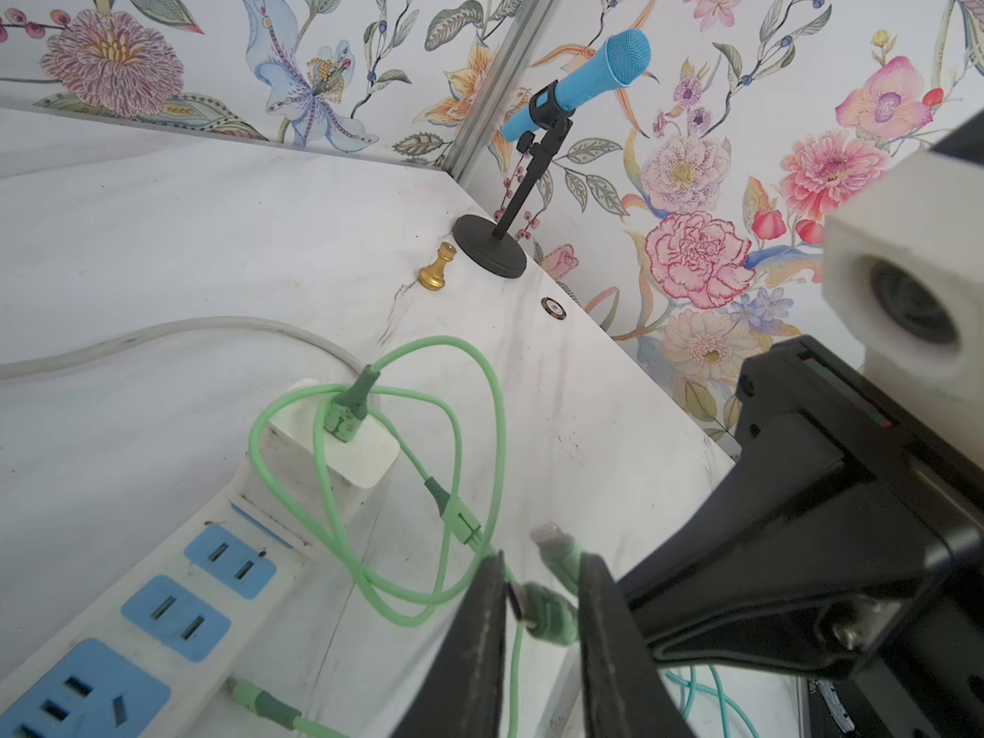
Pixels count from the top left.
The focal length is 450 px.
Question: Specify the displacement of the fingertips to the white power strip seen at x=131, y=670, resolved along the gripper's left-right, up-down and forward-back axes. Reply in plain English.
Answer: Reaching the white power strip seen at x=131, y=670 means the fingers travel 139 millimetres left, 74 millimetres down and 23 millimetres forward.

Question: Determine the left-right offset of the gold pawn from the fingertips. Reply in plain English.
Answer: To be in line with the gold pawn, the fingertips should slide 120 millimetres left.

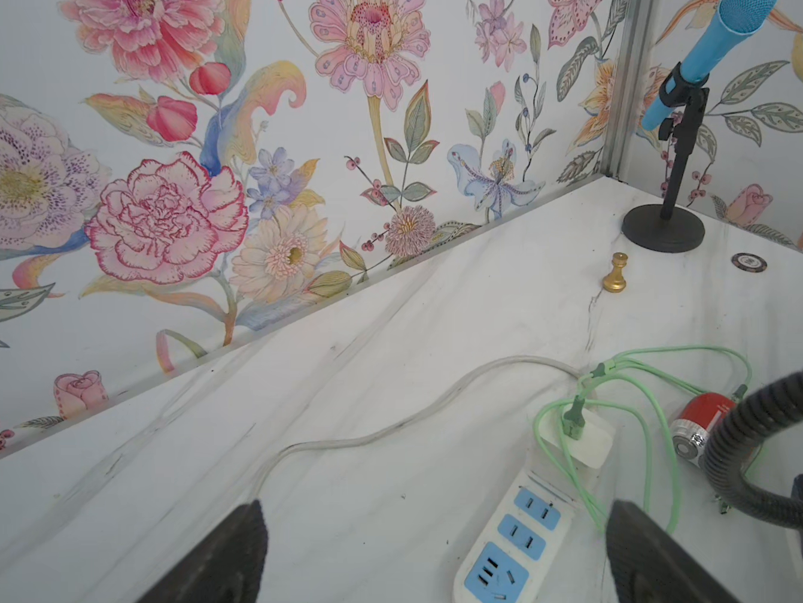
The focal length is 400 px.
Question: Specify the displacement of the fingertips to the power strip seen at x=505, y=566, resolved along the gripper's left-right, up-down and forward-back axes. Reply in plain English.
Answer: Reaching the power strip seen at x=505, y=566 means the fingers travel 47 millimetres right, 193 millimetres down and 109 millimetres forward.

